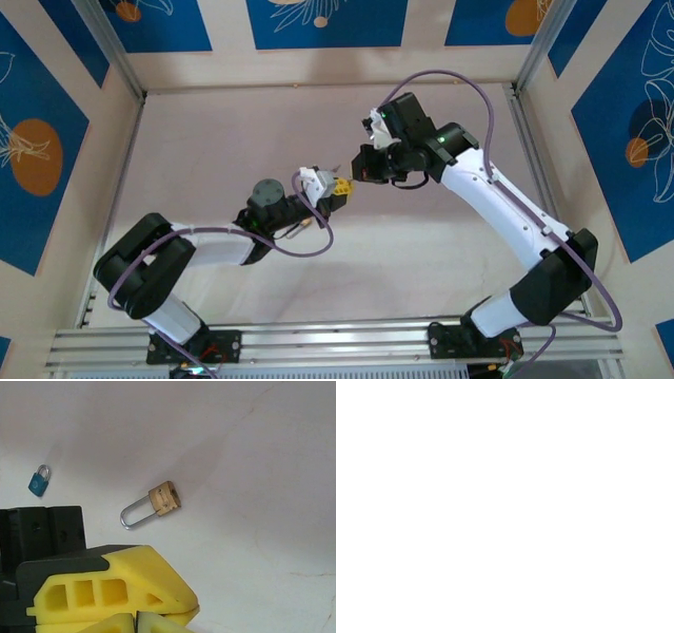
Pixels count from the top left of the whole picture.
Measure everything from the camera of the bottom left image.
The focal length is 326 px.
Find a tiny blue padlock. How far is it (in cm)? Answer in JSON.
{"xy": [39, 484], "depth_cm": 43.6}
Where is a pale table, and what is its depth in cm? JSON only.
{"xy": [267, 465], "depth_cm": 28.9}
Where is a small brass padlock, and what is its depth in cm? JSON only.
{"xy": [164, 499], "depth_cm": 33.2}
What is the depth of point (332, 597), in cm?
26.3
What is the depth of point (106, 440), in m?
0.385
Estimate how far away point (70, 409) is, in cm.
41.6
